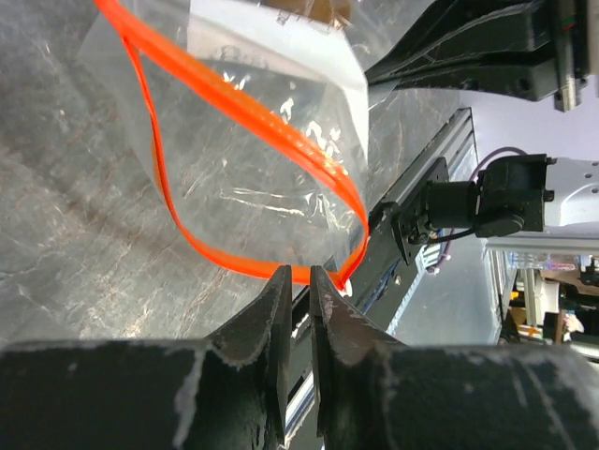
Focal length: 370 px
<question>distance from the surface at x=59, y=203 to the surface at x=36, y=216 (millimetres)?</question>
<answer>Roughly 10 mm.</answer>
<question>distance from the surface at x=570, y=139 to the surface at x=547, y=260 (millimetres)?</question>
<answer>Roughly 445 mm.</answer>
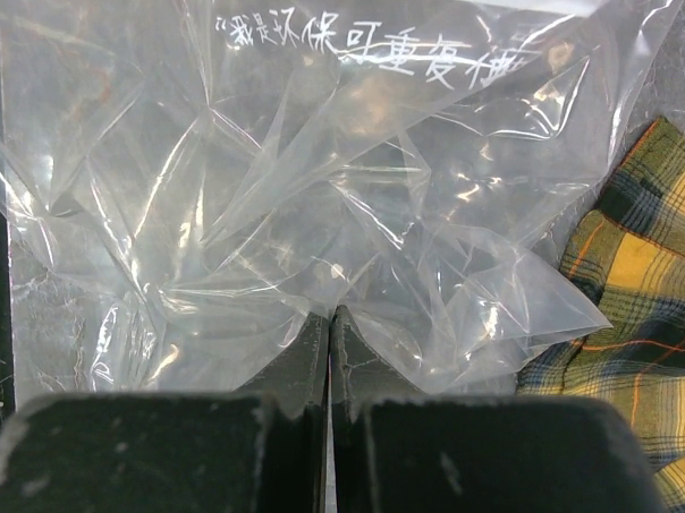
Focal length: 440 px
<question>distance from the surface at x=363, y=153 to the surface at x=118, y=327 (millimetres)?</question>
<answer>Roughly 144 mm.</answer>
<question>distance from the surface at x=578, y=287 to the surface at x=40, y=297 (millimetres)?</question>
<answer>Roughly 266 mm.</answer>
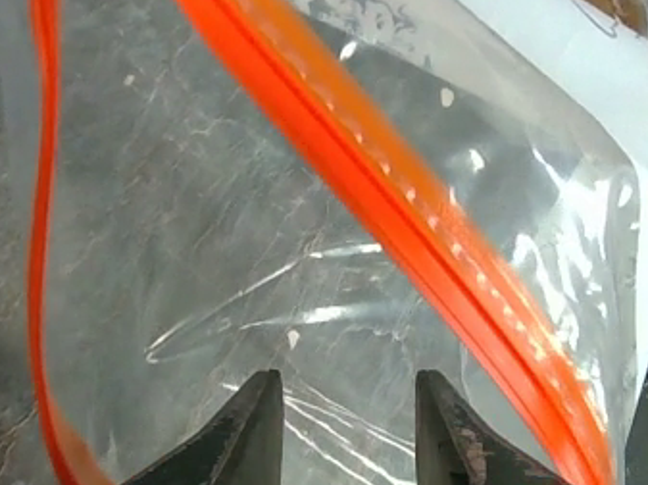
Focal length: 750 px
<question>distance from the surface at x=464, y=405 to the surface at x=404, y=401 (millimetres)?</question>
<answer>Roughly 101 mm.</answer>
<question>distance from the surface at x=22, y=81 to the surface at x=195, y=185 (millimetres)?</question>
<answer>Roughly 43 mm.</answer>
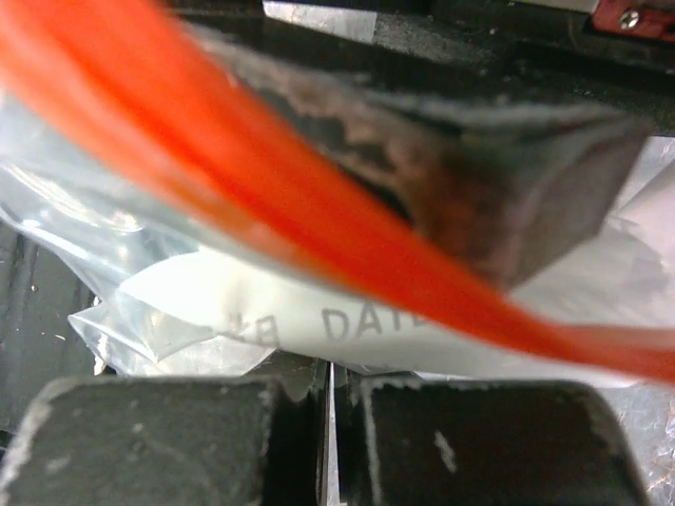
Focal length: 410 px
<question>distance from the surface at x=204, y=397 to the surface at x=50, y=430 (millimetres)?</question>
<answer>Roughly 12 mm.</answer>
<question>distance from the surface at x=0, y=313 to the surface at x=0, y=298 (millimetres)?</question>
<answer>Roughly 8 mm.</answer>
